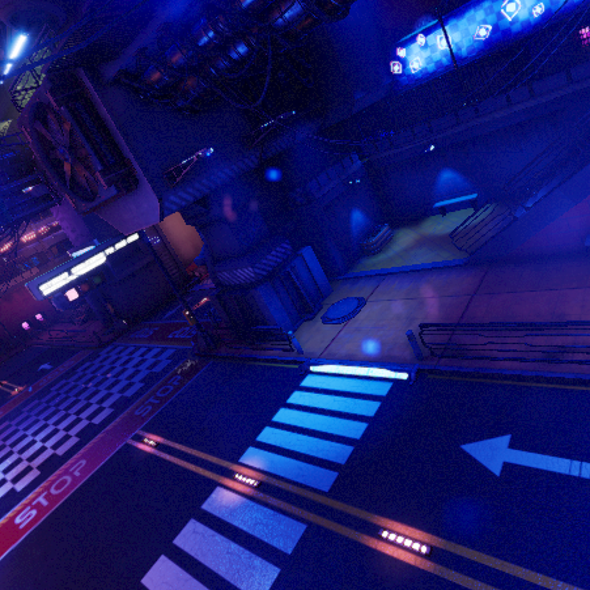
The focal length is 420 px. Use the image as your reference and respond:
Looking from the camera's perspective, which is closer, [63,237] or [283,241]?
[283,241]

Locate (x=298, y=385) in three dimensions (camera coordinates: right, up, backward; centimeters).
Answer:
(19, -323, -1597)

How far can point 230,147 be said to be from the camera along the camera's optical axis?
56.6ft

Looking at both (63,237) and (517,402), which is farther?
(63,237)

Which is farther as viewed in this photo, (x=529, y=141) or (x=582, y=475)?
(x=529, y=141)

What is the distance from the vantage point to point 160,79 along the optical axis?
13643mm

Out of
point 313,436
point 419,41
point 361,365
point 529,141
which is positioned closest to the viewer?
point 313,436

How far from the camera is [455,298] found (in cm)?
1551

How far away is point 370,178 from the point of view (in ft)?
80.9

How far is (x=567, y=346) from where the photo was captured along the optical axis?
10.3 metres

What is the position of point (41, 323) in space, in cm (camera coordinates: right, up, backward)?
(-2898, -292, -5026)

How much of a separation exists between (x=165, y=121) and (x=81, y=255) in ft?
23.4

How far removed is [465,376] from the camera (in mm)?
12238

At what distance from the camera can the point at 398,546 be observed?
360 inches

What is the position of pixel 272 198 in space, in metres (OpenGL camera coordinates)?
(-1.14, 5.22, -21.78)

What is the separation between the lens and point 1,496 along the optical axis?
64.1ft

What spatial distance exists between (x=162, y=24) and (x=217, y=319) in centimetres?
1793

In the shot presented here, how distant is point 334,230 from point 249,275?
5726 mm

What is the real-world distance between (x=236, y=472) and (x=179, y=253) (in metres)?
28.0

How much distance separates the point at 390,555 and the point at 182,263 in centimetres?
3290

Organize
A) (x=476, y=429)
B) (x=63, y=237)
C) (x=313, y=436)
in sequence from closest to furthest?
1. (x=476, y=429)
2. (x=313, y=436)
3. (x=63, y=237)

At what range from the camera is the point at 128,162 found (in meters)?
14.7

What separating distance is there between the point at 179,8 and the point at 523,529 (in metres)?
14.2
